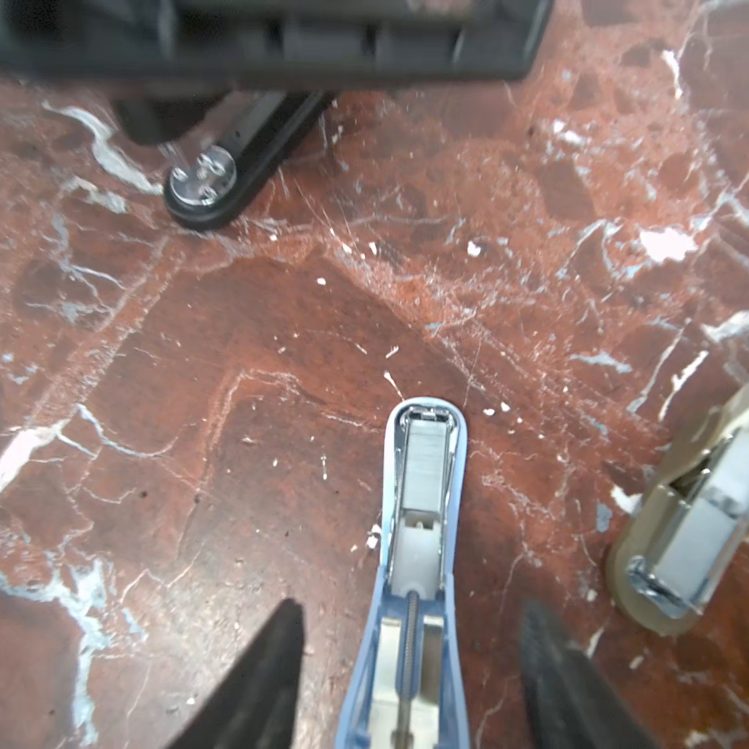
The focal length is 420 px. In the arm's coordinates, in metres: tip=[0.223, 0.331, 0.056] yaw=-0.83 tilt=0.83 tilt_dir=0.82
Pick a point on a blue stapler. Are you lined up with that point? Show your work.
Blue stapler: pixel (404, 703)
Where the gripper would land if lowered straight down: (409, 605)
Offset right in the image ≈ -0.001 m
Offset up in the image ≈ -0.018 m
Image right, in the arm's axes = (cos(yaw), sin(yaw)) = (cos(-0.83), sin(-0.83)) = (0.675, -0.738)
Image up, in the arm's axes = (-sin(yaw), cos(yaw)) = (0.738, 0.675)
Move = offset right × image right + offset up × image up = -0.001 × (0.675, -0.738) + (-0.018) × (0.738, 0.675) = (-0.014, -0.011) m
Goal = tip + move = (0.223, 0.331) + (-0.014, -0.011) = (0.209, 0.320) m
Distance to move = √((-0.014)² + (-0.011)²) = 0.018 m
Lined up (within 0.02 m)? 0.018 < 0.02, so yes
